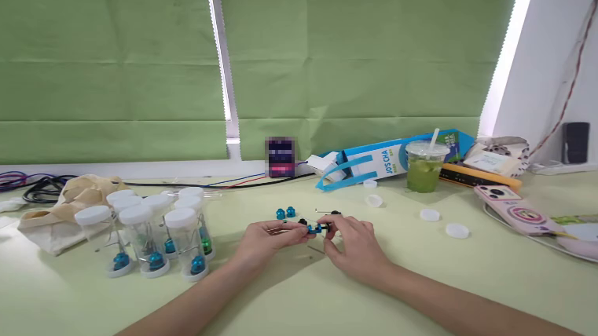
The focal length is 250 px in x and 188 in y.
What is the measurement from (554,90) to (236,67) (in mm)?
871

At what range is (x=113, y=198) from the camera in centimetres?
40.0

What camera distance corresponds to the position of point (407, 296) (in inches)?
11.67

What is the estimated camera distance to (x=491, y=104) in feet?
2.080

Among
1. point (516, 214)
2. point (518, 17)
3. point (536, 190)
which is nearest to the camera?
point (516, 214)

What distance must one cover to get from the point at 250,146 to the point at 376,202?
0.383 meters

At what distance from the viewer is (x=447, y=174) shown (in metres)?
0.643

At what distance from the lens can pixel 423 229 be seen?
0.460m

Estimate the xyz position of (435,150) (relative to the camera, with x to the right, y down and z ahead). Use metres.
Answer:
(0.312, -0.055, 0.542)

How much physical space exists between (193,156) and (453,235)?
2.164 ft

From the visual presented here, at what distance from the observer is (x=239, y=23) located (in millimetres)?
559

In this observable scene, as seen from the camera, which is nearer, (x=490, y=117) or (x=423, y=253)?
(x=423, y=253)

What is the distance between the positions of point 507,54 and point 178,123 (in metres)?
0.886

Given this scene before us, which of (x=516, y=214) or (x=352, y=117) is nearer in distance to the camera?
(x=516, y=214)

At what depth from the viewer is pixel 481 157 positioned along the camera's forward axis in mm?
610

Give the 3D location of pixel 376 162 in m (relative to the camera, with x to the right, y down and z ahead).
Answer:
(0.203, -0.020, 0.634)

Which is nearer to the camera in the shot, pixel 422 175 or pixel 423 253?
pixel 423 253

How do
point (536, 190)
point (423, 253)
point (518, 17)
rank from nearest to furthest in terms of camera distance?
point (423, 253) < point (518, 17) < point (536, 190)

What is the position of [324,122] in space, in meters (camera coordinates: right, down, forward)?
(0.068, -0.159, 0.633)

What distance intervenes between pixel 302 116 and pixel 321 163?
6.96 inches

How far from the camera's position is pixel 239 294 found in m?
0.331

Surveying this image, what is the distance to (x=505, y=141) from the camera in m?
0.650

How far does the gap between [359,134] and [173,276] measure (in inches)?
21.31
